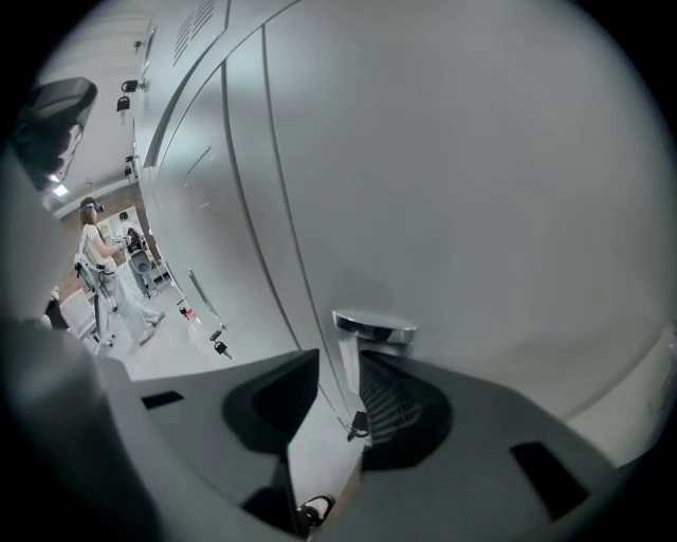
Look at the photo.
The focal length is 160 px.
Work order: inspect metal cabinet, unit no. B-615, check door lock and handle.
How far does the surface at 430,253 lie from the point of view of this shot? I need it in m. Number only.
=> 0.051
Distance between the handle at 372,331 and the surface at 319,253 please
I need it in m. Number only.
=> 0.062
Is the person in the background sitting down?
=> No, standing
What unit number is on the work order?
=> B-615
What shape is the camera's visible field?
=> Roughly circular
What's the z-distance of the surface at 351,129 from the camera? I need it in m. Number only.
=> 0.041
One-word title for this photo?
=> Gripper
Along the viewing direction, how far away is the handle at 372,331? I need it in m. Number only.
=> 0.098
